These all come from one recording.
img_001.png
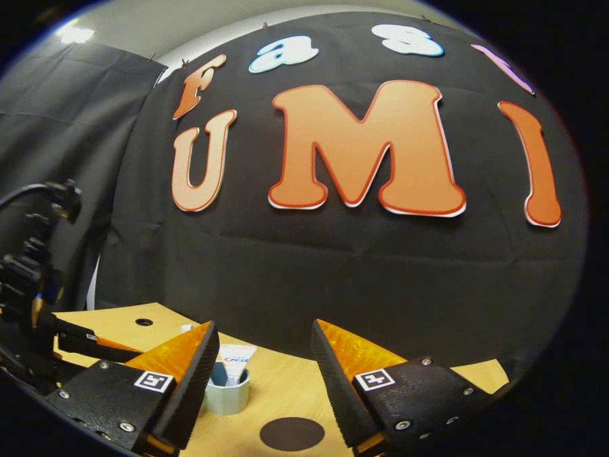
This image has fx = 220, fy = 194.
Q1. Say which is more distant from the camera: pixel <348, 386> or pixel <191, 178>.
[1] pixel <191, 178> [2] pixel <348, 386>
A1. 1

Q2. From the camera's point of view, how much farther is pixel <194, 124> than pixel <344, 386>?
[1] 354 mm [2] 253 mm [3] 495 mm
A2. 3

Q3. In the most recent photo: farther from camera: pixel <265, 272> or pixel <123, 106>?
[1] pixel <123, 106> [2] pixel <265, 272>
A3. 1

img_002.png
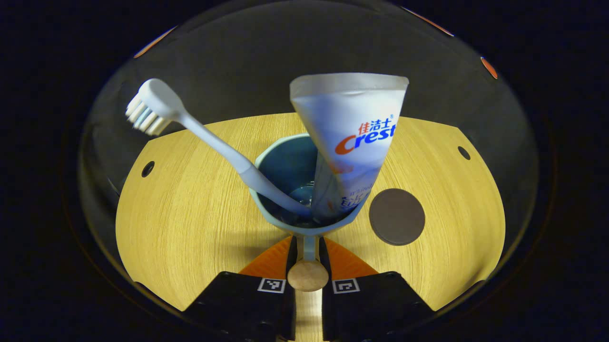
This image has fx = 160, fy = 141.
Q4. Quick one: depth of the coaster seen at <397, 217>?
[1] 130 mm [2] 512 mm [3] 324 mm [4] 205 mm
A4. 4

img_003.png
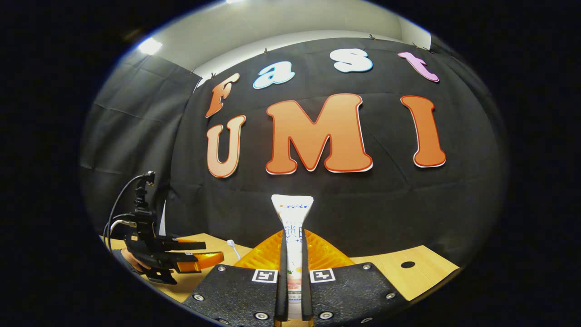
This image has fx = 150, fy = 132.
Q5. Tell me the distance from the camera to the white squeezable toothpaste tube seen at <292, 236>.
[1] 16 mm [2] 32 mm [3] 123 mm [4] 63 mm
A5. 3

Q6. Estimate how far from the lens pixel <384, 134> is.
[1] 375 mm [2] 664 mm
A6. 1

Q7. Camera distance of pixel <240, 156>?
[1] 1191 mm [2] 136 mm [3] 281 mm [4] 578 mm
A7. 4

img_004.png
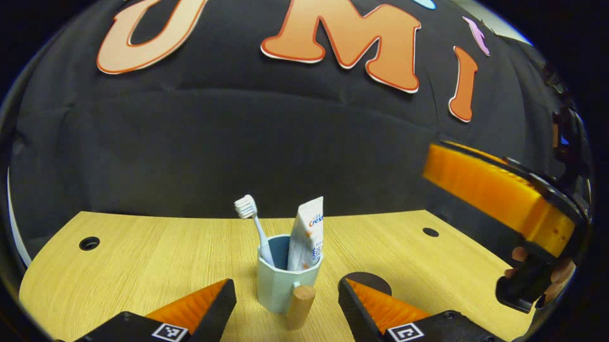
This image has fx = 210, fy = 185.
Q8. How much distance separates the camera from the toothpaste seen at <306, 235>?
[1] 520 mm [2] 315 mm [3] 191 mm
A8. 3

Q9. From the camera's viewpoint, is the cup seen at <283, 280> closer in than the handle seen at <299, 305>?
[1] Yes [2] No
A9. 2

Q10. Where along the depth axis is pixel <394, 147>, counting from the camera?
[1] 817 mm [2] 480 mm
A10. 2

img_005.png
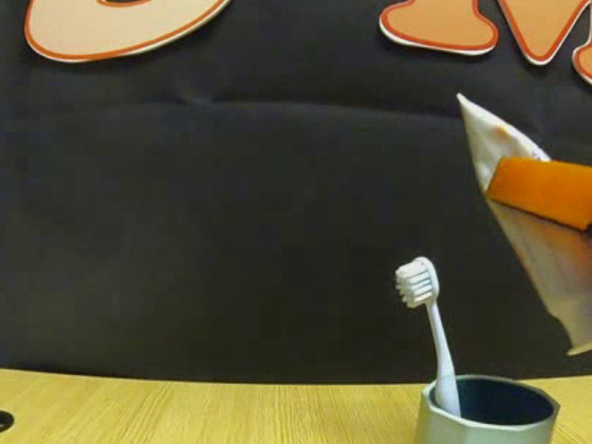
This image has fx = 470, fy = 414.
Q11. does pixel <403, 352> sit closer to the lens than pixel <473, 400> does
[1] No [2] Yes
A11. 1

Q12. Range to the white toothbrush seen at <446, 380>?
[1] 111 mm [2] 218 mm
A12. 2

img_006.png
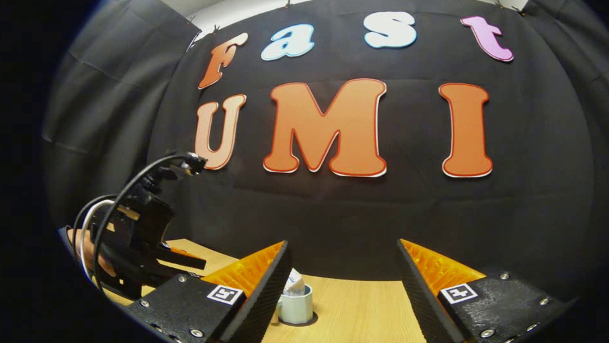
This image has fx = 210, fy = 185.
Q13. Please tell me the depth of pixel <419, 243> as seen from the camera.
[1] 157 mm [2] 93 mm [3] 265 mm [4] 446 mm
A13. 4

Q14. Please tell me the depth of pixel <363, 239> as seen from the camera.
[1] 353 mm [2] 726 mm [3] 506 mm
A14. 3

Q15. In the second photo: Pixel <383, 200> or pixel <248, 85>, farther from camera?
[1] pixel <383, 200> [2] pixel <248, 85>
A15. 2

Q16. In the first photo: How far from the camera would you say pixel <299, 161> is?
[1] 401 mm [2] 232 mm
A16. 1

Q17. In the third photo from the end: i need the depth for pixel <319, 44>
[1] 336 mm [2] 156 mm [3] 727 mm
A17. 1

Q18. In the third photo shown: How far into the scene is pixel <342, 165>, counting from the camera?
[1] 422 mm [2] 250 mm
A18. 1

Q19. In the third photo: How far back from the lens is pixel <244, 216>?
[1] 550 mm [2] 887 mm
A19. 1

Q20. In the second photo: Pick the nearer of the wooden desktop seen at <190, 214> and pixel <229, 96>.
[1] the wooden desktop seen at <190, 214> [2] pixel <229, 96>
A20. 1

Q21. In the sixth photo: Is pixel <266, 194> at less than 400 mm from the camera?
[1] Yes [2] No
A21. 2

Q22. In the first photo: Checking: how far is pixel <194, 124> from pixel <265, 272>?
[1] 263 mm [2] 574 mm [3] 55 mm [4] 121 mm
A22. 2

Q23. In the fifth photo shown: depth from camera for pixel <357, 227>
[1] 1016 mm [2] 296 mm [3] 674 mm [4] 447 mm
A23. 4

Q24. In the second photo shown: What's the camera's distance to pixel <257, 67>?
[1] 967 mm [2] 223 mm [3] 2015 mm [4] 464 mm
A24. 2

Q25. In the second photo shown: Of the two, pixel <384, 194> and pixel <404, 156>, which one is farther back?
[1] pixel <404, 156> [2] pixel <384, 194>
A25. 1

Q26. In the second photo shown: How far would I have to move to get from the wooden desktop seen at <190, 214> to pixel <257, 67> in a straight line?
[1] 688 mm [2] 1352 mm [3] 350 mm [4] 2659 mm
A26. 3

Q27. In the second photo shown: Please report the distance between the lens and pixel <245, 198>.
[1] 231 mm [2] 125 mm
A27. 1

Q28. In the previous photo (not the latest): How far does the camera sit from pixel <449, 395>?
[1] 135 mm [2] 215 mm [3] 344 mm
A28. 2

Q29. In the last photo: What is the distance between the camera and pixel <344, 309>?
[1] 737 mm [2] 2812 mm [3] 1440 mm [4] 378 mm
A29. 4

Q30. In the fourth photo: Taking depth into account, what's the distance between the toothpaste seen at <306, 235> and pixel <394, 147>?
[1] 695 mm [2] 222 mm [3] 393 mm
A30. 3

